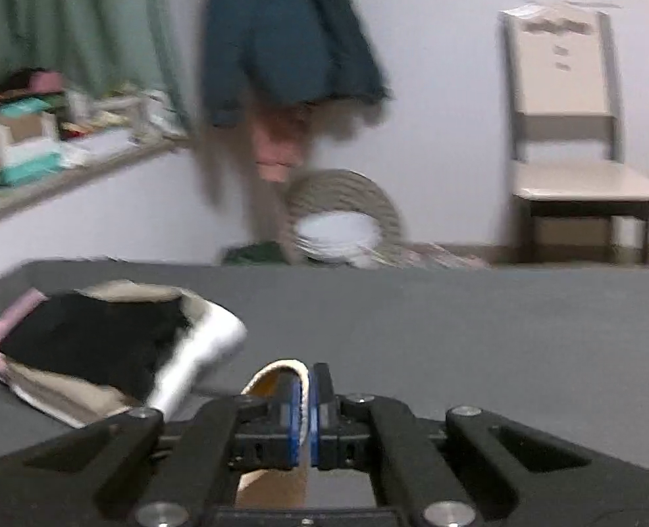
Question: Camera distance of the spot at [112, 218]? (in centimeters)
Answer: 117.5 centimeters.

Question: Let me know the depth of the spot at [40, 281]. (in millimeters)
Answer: 750 millimeters.

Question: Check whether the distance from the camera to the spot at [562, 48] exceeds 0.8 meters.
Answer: Yes.

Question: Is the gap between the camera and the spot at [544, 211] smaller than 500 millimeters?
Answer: No.

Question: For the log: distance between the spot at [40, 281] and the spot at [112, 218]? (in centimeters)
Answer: 45.3 centimeters.

